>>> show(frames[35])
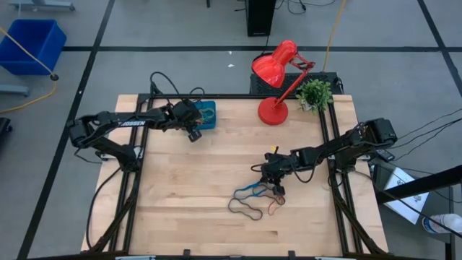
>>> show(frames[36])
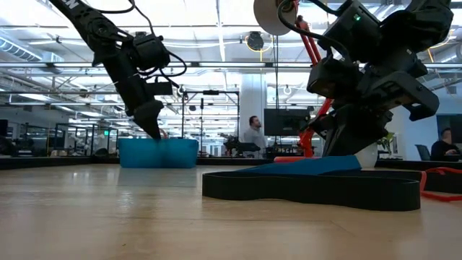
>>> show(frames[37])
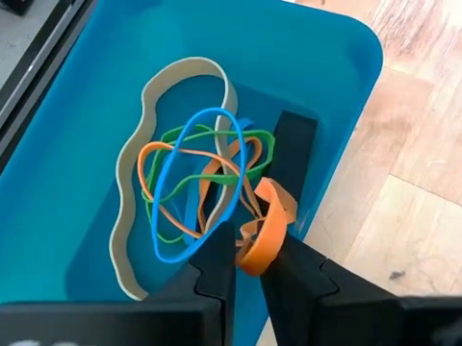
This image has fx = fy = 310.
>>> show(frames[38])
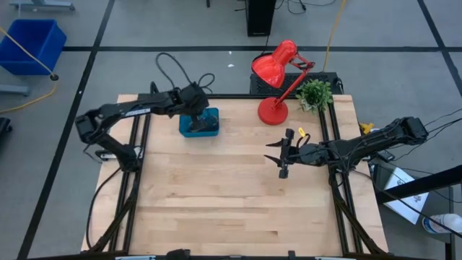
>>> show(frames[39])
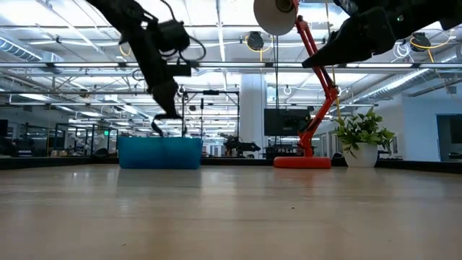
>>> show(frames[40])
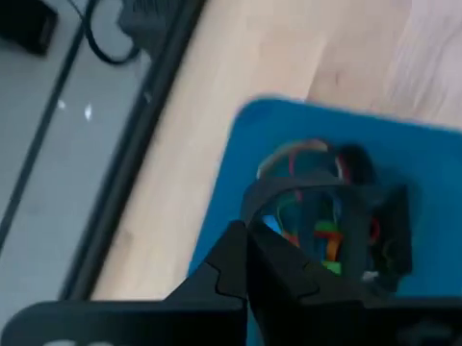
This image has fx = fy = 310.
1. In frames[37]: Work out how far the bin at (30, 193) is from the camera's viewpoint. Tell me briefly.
Roughly 153 mm from the viewpoint.
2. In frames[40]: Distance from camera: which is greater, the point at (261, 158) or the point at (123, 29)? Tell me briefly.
The point at (123, 29) is more distant.
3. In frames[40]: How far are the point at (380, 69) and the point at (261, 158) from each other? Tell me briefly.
Roughly 112 mm in a straight line.
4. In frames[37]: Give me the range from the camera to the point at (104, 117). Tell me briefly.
Around 180 mm.
